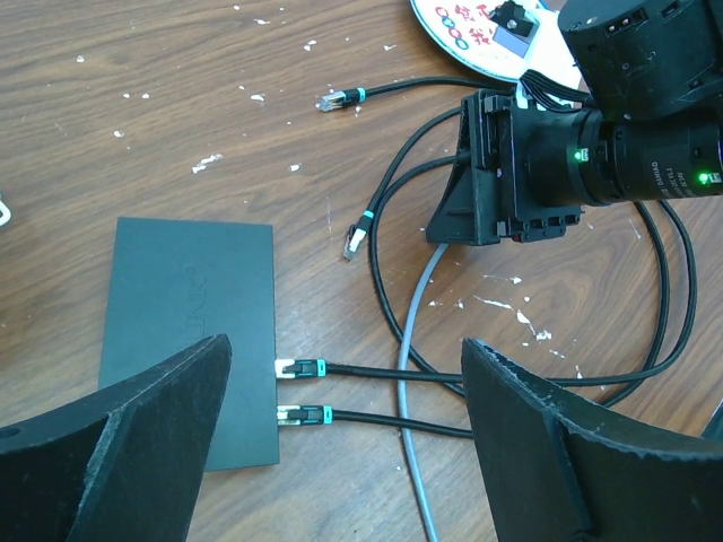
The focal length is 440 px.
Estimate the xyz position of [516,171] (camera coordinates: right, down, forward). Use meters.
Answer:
(0.093, -0.065, 0.277)

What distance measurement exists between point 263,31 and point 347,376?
0.331 meters

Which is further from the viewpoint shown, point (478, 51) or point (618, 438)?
point (478, 51)

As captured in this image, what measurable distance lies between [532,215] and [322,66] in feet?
0.847

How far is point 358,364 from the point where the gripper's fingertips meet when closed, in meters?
0.176

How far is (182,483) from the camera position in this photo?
10.9 cm

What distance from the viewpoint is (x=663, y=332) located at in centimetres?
41.6

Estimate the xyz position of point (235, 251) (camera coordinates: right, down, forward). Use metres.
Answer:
(-0.090, -0.016, 0.297)

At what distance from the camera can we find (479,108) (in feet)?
0.928

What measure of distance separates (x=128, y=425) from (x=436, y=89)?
0.449 meters

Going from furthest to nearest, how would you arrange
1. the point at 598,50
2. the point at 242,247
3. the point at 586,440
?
1. the point at 242,247
2. the point at 598,50
3. the point at 586,440

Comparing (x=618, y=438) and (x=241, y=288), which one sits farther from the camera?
(x=241, y=288)

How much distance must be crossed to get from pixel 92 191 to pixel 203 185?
0.075m

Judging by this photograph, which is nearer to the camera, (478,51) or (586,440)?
(586,440)

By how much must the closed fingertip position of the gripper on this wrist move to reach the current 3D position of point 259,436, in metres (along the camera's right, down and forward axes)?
(-0.056, 0.071, 0.110)

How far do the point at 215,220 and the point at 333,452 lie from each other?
0.186 meters

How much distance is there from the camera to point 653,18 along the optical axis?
6.73 inches

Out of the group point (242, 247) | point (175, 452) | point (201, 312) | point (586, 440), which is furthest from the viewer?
point (242, 247)

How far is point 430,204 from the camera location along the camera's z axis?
1.297 feet

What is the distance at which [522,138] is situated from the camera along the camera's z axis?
0.907 feet

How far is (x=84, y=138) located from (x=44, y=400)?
18.8cm

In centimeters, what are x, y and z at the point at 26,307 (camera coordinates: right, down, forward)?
(-21.1, 2.1, 26.9)

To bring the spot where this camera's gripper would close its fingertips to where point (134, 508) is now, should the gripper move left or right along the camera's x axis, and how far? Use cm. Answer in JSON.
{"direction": "left", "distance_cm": 3.8}

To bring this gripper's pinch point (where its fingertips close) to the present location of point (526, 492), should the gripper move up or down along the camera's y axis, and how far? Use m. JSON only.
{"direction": "down", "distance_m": 0.022}

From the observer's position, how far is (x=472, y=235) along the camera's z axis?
322mm

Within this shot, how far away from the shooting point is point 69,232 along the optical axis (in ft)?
0.962

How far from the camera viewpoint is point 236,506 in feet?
0.862
